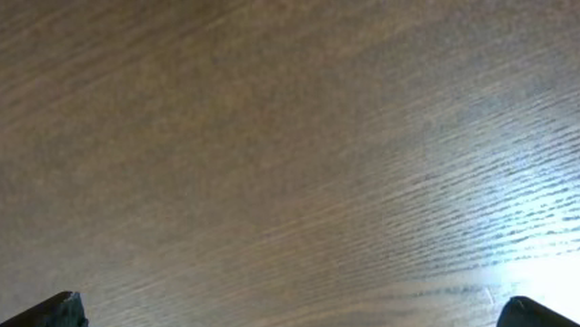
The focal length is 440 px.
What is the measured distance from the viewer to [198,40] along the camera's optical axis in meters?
0.19

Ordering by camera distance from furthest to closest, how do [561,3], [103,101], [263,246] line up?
1. [263,246]
2. [103,101]
3. [561,3]

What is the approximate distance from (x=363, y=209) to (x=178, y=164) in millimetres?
91

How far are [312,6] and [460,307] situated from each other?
0.17 metres

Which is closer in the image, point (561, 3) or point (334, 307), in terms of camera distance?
point (561, 3)

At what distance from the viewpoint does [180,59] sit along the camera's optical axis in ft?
0.63

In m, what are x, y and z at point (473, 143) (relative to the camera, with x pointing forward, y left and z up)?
(0.197, -0.083, 0.009)

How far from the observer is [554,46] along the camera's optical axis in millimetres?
181

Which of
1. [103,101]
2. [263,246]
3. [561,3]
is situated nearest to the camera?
[561,3]

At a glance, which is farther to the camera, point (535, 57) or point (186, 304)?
point (186, 304)

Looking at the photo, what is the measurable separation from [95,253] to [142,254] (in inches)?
1.00

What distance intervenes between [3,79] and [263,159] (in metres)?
0.12

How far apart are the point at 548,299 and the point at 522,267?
0.02m

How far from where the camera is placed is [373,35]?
183mm

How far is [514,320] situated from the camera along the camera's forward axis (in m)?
0.09

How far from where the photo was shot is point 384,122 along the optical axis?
0.20 meters

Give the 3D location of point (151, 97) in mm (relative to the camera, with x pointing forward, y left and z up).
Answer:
(198, 63, 30)

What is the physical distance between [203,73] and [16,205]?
12.0 centimetres

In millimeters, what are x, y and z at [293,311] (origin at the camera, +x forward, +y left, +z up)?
(233, -2, -78)

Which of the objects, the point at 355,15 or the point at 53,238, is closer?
the point at 355,15

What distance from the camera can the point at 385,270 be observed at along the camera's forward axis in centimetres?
22.2

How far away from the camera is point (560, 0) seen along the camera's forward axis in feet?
0.57

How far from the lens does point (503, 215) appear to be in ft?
0.68
